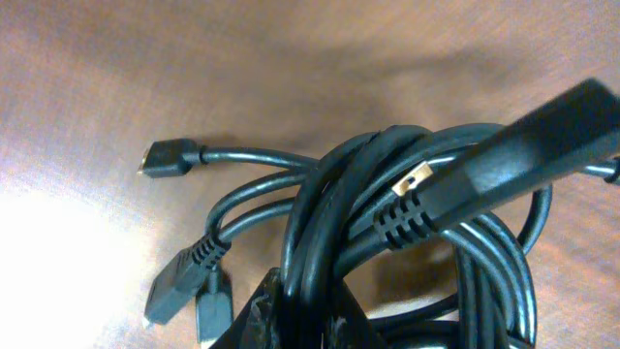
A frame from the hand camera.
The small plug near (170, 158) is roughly 16 millimeters across.
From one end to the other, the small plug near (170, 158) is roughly 26 millimeters.
